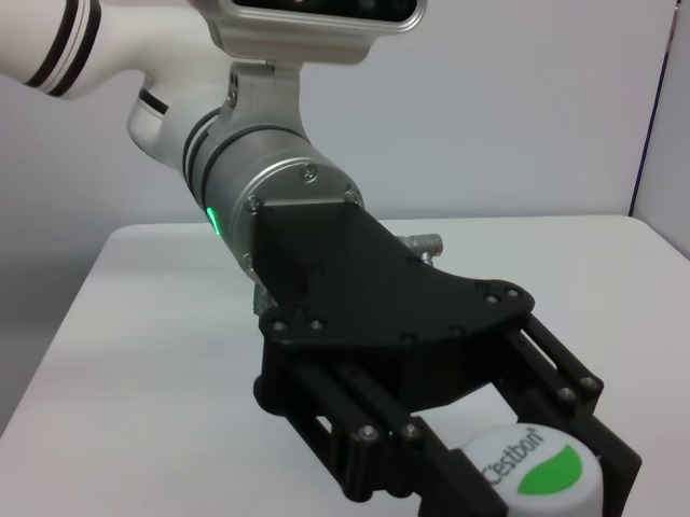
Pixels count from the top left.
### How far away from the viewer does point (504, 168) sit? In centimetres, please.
74

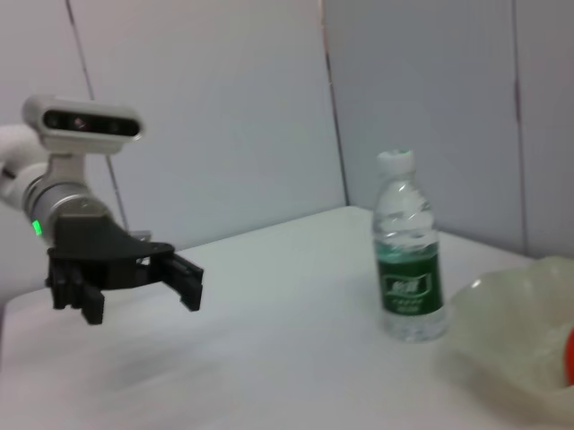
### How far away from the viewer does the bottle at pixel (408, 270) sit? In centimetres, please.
49

